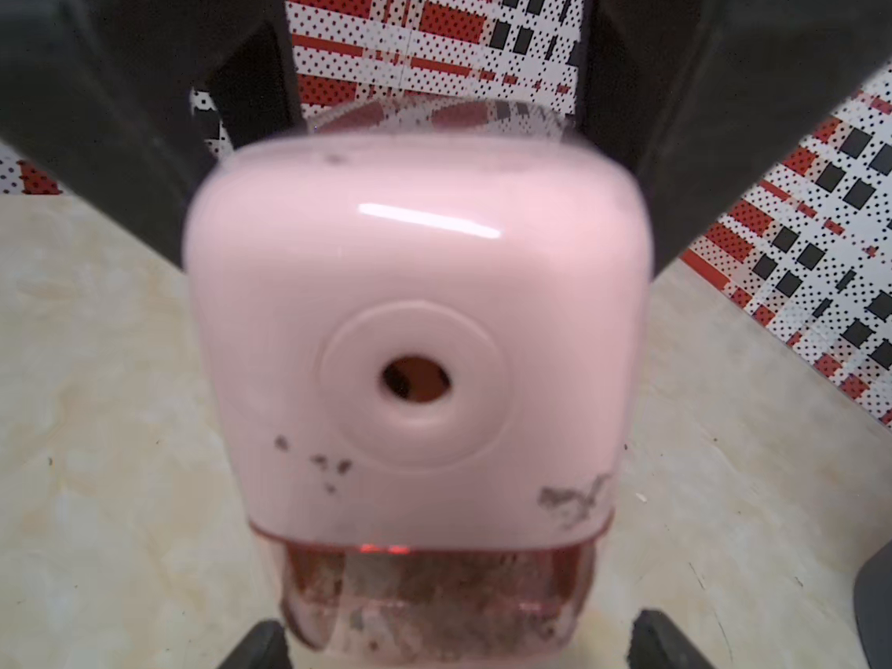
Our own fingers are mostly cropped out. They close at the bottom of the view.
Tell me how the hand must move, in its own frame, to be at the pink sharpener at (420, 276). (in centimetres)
0.4 centimeters to the left, 7.1 centimeters up and 1.1 centimeters back
